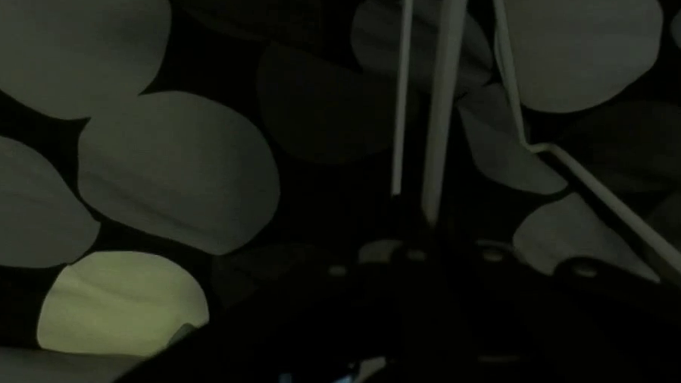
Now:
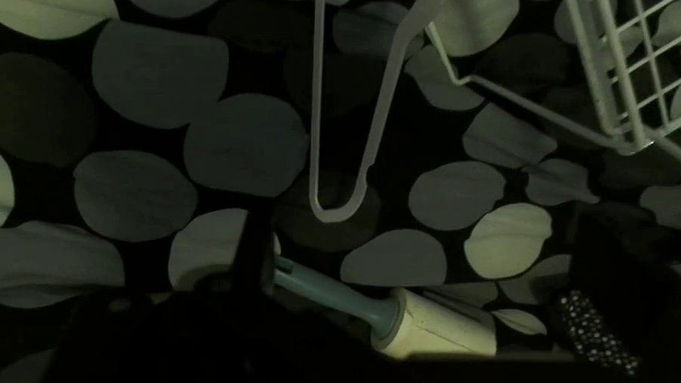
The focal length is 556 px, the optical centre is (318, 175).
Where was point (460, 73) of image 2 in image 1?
[533, 137]
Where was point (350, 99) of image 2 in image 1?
[352, 139]
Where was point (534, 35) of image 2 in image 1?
[668, 107]
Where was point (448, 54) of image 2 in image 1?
[521, 100]
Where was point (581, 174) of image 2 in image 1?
out of view
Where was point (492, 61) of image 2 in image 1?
[589, 130]
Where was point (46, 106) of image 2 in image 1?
out of view
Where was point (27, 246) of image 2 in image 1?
out of view
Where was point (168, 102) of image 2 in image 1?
[66, 79]
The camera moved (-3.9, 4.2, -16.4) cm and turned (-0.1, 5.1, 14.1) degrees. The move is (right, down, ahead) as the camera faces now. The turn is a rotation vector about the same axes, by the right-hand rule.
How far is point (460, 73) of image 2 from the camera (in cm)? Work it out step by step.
In image 1: (533, 137)
Lens distortion: small
Corrected for the turn = (533, 137) rotated by (0.1, -5.1, -14.1) degrees = (463, 93)
Parallax in y = 93 - 73 = 20 px
Pixels from centre = 93 - 175 = -82 px
Depth = (focal length × move down - pixels from centre × move ahead) / parallax = (556 × 4.2 - (-82) × (-16.4)) / 20 = (2335.2 - 1344.8) / 20 = 990.4 / 20 = 49.5 cm
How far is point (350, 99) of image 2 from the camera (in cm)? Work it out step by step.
In image 1: (352, 139)
Lens distortion: small
Corrected for the turn = (352, 139) rotated by (0.1, -5.1, -14.1) degrees = (293, 137)
Parallax in x = 293 - 350 = -57 px
Pixels from centre = 293 - 318 = -25 px
Depth = (focal length × move right - pixels from centre × move ahead) / parallax = (556 × (-3.9) - (-25) × (-16.4)) / (-57) = (-2168.4 - 410) / (-57) = -2578.4 / (-57) = 45.2 cm
